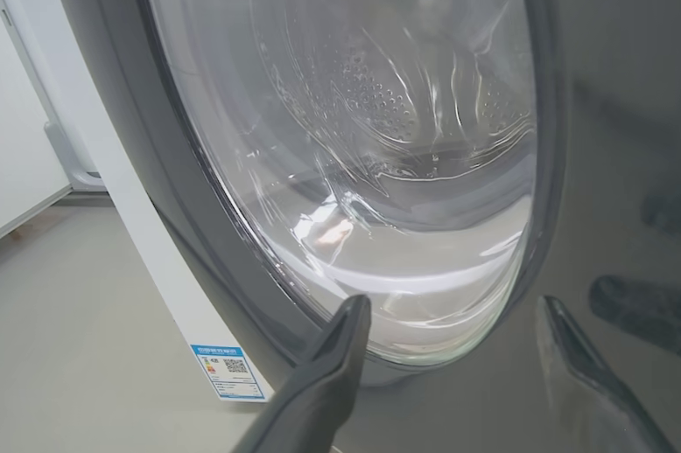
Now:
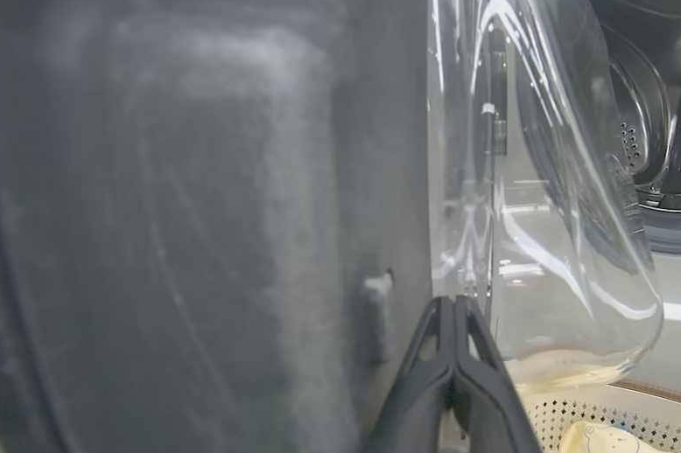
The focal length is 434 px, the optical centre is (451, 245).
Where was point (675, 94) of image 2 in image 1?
[430, 55]
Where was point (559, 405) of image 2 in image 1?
hidden
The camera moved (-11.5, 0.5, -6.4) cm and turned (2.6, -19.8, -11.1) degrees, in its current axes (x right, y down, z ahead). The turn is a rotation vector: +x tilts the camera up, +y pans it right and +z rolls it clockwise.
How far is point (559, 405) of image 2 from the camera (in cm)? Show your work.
In image 1: hidden, so can't triangulate
Depth by eye: about 55.6 cm
